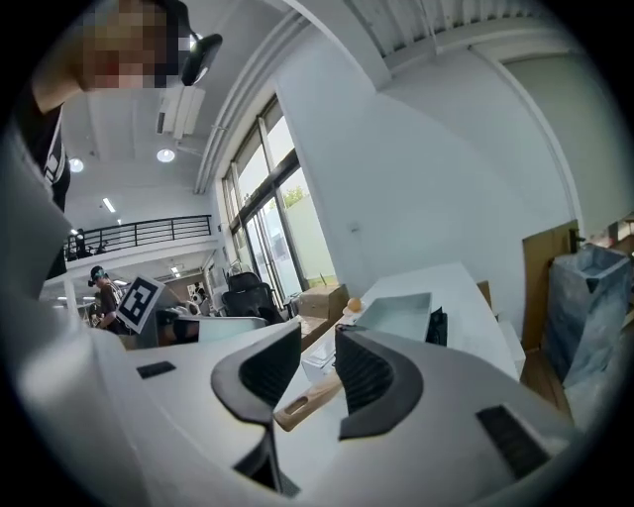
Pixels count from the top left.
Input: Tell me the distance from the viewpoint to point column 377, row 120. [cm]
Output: 103.3 centimeters
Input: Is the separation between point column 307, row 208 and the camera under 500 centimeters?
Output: Yep
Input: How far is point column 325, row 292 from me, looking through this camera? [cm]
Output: 144.4 centimeters
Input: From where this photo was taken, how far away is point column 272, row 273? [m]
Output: 3.065 meters
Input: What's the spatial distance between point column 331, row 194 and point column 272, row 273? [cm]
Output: 218.8 centimeters
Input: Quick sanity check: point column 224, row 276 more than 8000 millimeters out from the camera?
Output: Nope
